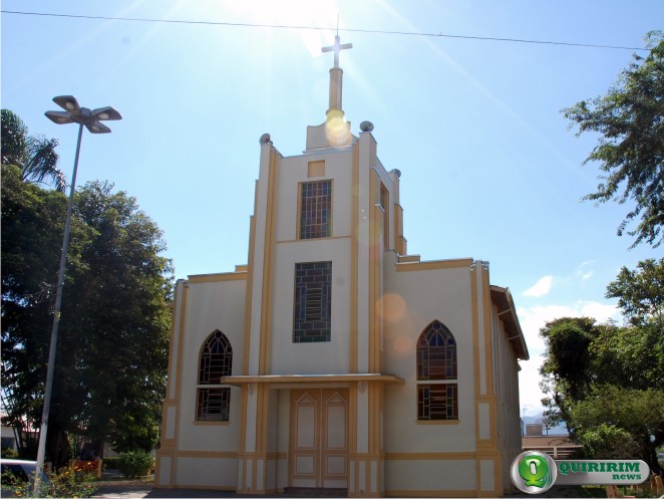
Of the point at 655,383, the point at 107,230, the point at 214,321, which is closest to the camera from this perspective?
the point at 214,321

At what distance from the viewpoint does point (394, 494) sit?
18.2m

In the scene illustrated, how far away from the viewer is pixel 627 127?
1714cm

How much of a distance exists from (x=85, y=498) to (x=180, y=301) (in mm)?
9298

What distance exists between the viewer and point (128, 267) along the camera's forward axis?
85.3 ft

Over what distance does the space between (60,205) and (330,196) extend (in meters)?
9.83

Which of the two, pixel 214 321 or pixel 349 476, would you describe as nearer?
pixel 349 476

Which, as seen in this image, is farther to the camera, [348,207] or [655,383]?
[655,383]

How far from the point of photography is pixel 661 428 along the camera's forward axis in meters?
28.7

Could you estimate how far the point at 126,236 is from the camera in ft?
86.5

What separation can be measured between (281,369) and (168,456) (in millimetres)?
4403

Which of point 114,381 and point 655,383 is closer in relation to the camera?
point 114,381

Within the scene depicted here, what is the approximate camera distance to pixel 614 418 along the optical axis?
89.2 ft

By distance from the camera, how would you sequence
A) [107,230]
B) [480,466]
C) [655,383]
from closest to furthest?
[480,466] → [107,230] → [655,383]

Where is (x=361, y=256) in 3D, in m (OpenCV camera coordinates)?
(0.86, 0.20, 19.67)

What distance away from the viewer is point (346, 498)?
683 inches

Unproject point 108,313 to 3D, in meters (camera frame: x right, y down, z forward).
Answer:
(-8.17, 2.35, 24.75)

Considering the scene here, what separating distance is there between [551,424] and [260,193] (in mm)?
35910

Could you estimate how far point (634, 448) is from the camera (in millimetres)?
24641

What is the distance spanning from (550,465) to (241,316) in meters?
15.8

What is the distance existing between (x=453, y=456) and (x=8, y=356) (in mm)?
15798

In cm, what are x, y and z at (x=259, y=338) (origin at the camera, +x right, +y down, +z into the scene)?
(-213, 261, 1975)

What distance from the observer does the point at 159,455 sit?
20266mm
